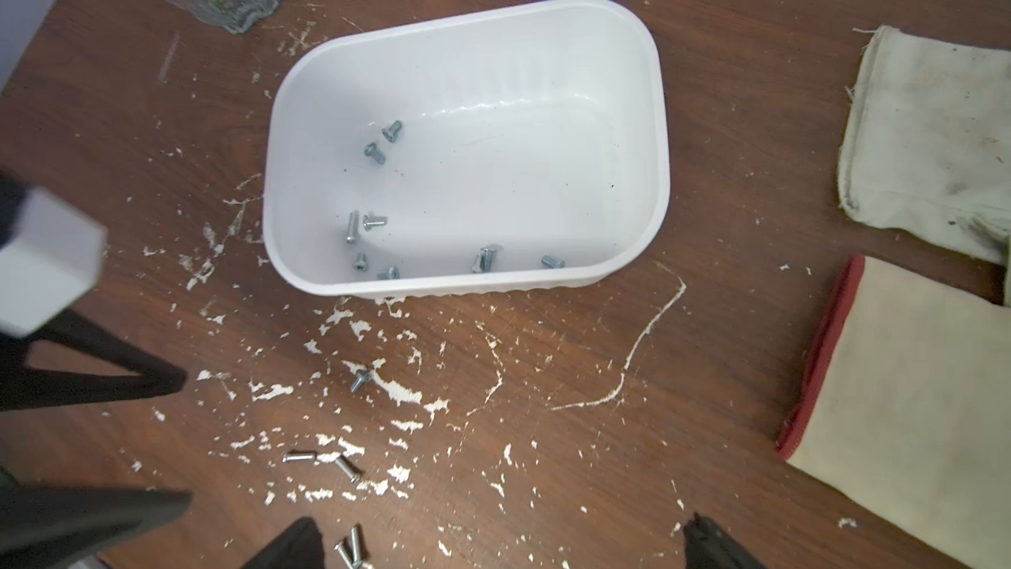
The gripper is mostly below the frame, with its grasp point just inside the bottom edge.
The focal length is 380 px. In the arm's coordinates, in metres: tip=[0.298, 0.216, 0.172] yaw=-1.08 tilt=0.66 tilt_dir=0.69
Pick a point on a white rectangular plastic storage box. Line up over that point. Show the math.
White rectangular plastic storage box: pixel (528, 153)
Going straight down, the gripper lands at: (537, 454)
Error right in the picture ≈ -0.005 m
Error up in the picture ≈ 0.203 m
Picture right, in the arm's axes = (cos(yaw), sin(yaw)) = (cos(-1.08), sin(-1.08)) = (0.471, -0.882)
Picture up, in the arm's axes = (-sin(yaw), cos(yaw)) = (0.882, 0.471)
Move = error right × picture right + error up × picture up = -0.005 × (0.471, -0.882) + 0.203 × (0.882, 0.471) = (0.177, 0.100) m
Target = tip + move = (0.298, 0.216) + (0.177, 0.100) = (0.475, 0.316) m
Distance to move = √(0.177² + 0.100²) = 0.203 m
Already lined up (within 0.02 m)? 0.203 ≥ 0.02, so no
